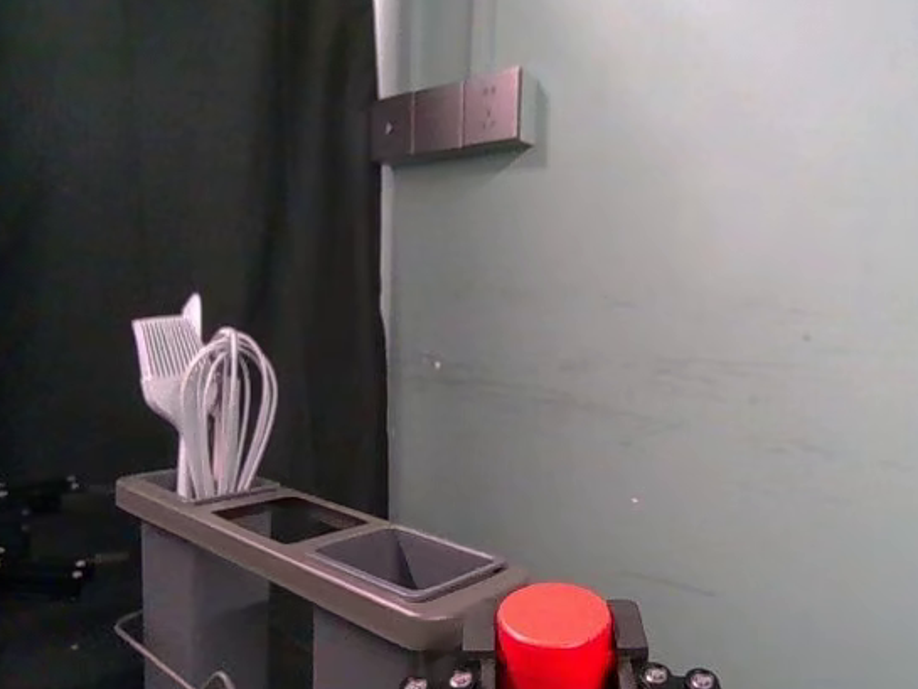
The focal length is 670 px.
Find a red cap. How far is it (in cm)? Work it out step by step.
Pixel: (553, 625)
Edges: (497, 655), (613, 655)
Span in pixels = 613 - 497 = 116 px
Physical span ≈ 2.4 cm
Depth = focal length · physical span / span in pixels = 670 · 2.4 / 116 = 13.9 cm
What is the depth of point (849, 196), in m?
0.639
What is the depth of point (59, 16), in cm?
74.5
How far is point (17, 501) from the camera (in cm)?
42.7
